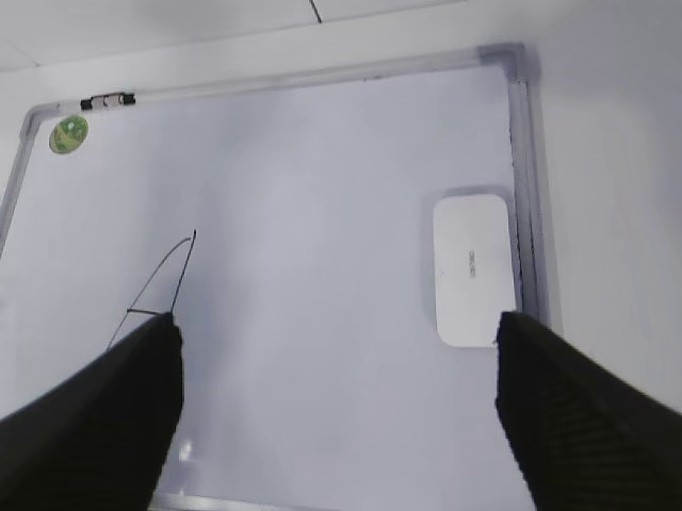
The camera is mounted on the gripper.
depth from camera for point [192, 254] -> Point [192, 254] sits 21.4 inches from the camera.
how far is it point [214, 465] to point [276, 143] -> The distance from point [214, 465] to point [276, 143] is 12.6 inches.
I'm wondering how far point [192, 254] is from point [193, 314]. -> The distance of point [193, 314] from point [192, 254] is about 2.5 inches.
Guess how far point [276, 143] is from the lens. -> The camera depth at point [276, 143] is 22.2 inches.
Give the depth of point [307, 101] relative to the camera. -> The camera depth at point [307, 101] is 22.4 inches.
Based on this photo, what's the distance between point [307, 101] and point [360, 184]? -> The actual distance between point [307, 101] and point [360, 184] is close to 4.8 inches.
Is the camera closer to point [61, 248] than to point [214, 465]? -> no
